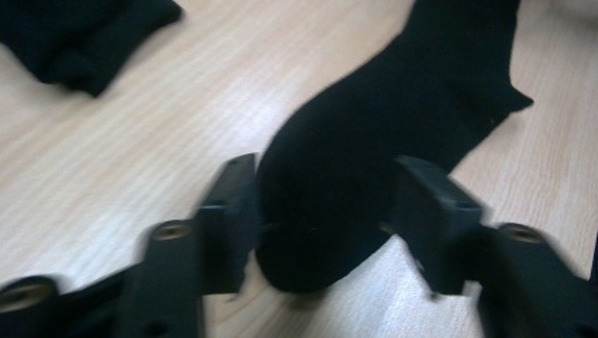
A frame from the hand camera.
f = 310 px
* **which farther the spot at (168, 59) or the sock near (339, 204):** The spot at (168, 59).
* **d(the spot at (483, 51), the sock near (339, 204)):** 15 cm.
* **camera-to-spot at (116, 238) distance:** 12 cm.
